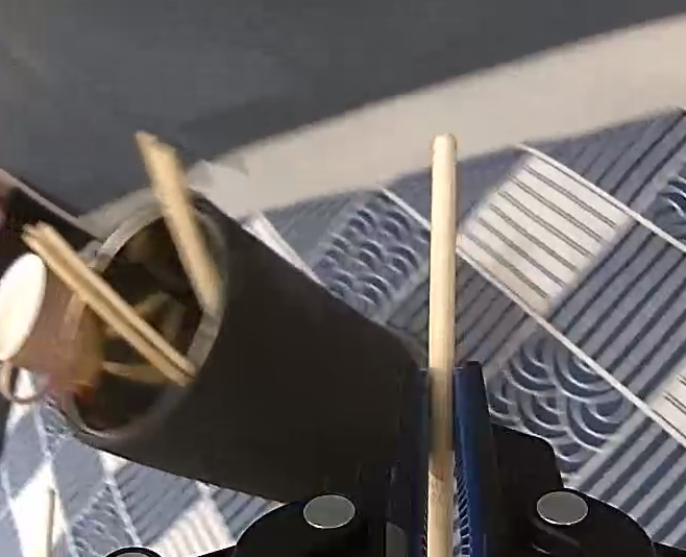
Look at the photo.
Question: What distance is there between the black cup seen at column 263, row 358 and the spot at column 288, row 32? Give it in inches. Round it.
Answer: 10

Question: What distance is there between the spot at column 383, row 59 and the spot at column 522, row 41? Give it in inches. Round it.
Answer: 4

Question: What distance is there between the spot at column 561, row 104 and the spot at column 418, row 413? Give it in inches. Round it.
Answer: 12

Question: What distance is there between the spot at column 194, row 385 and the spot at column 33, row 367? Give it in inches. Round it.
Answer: 15

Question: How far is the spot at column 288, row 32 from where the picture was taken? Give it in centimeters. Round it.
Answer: 39

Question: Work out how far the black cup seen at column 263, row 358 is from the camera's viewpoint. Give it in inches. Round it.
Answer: 9

